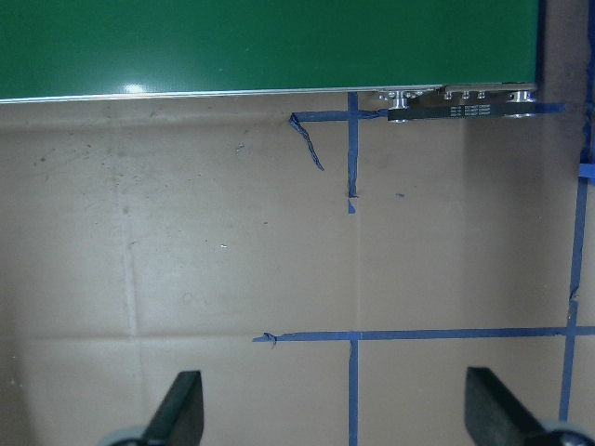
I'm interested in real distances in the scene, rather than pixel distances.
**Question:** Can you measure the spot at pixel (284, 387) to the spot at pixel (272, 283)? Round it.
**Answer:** I get 12 centimetres.

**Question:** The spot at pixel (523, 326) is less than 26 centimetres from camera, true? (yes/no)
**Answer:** no

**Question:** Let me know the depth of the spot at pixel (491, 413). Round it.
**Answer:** Somewhere near 12 centimetres.

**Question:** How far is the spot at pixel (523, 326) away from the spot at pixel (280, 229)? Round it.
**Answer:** Just about 29 centimetres.

